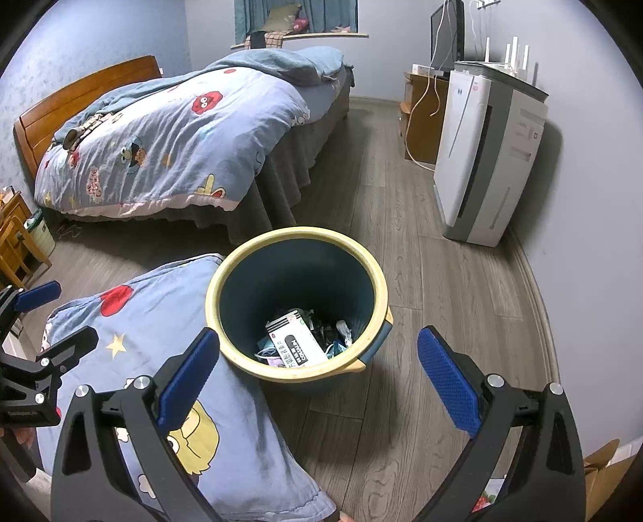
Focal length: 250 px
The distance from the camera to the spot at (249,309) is 44.5 cm.
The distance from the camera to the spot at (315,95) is 66.6 cm.
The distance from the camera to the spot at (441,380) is 8.1 cm.
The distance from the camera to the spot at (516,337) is 50.4 cm.
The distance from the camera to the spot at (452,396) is 7.0 cm.
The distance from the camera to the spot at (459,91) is 56.0 cm.
